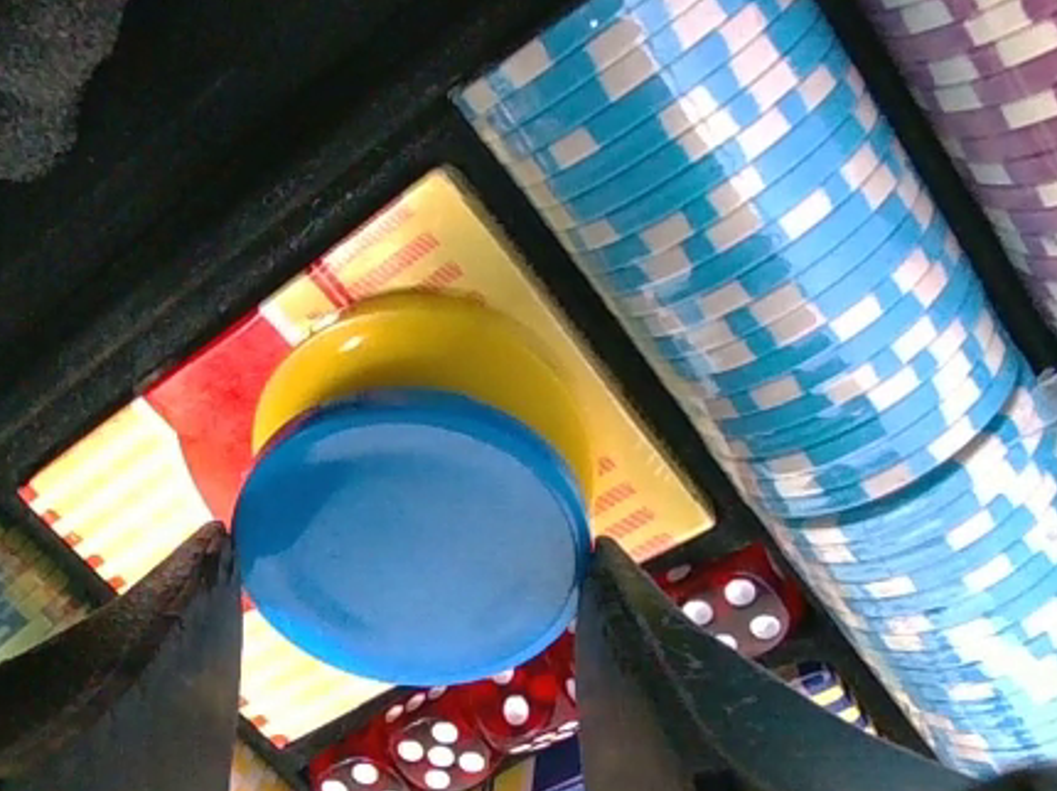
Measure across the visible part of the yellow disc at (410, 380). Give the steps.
Physical size: about 4.1 cm
Edges: (278, 366), (579, 398)
Size in pixels = sqrt((579 - 278)^2 + (398 - 366)^2) = 303 px
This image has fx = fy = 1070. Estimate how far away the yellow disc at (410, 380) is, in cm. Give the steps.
Depth = focal length * physical size / size in pixels = 1070 * 4.1 / 303 = 14.5 cm
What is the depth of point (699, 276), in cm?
11.8
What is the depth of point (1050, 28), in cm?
10.3
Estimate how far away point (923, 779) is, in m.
0.068
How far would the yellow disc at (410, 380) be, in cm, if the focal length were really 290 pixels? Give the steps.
Depth = focal length * physical size / size in pixels = 290 * 4.1 / 303 = 3.9 cm
